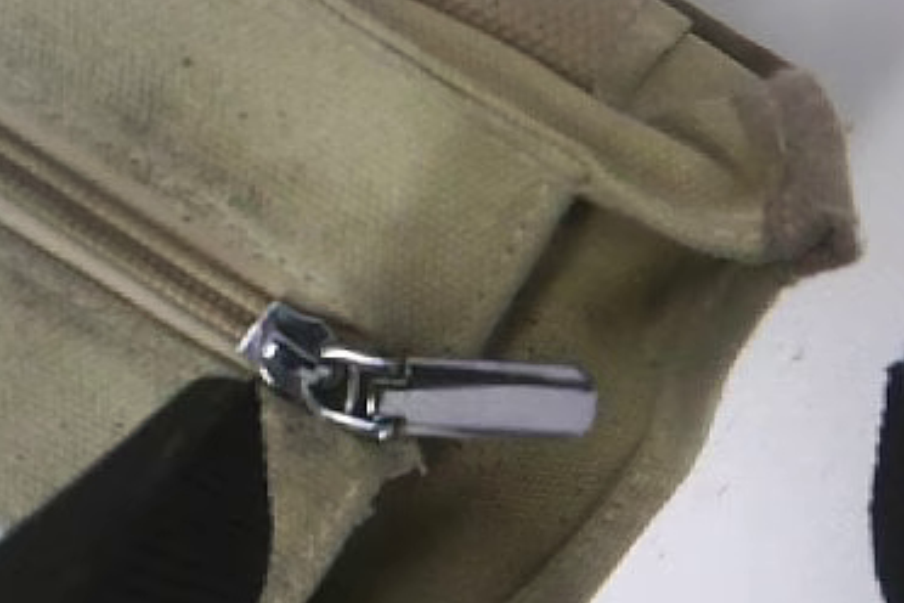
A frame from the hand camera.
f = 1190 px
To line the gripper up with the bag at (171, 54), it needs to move 4.9cm to the left.
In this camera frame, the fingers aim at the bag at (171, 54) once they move up.
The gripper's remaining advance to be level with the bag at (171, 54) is 4.6cm.
